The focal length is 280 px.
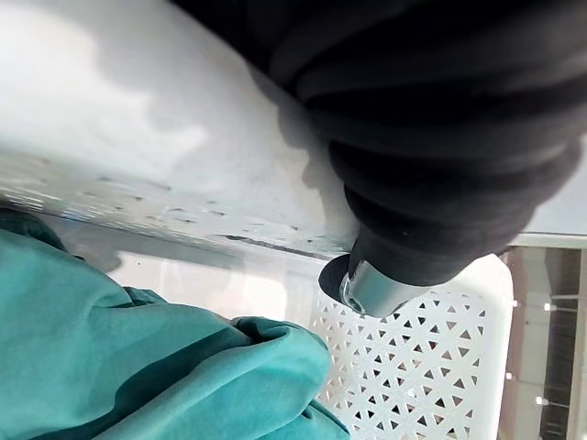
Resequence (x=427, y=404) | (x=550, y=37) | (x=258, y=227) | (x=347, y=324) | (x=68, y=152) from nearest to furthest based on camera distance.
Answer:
(x=550, y=37) < (x=68, y=152) < (x=258, y=227) < (x=427, y=404) < (x=347, y=324)

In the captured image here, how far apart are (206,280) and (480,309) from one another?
0.20 m

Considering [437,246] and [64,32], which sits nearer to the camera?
[64,32]

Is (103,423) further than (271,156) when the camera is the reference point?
Yes

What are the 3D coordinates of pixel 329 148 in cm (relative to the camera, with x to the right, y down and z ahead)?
(0.7, -1.9, 6.4)

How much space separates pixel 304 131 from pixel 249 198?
23 mm

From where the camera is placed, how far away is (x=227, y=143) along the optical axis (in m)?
0.06

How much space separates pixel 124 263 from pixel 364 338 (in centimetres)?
19.8

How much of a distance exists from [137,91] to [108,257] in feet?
0.61

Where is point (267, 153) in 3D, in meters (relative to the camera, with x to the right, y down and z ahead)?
(-0.008, -0.018, 0.064)

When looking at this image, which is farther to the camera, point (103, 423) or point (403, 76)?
point (103, 423)

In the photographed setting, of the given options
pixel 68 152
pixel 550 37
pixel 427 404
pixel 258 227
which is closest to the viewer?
pixel 550 37

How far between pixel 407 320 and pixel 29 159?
0.22 m

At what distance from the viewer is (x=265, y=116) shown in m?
0.06

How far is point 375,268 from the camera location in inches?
3.38

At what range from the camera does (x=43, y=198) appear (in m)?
0.11

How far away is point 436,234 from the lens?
0.07 meters

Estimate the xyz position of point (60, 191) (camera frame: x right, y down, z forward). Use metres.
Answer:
(-0.081, -0.013, 0.093)

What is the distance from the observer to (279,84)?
55 millimetres

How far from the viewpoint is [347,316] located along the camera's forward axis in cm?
25.6

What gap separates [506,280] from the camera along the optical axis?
0.16 m

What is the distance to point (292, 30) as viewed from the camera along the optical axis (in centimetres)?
4.4

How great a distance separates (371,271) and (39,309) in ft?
0.40
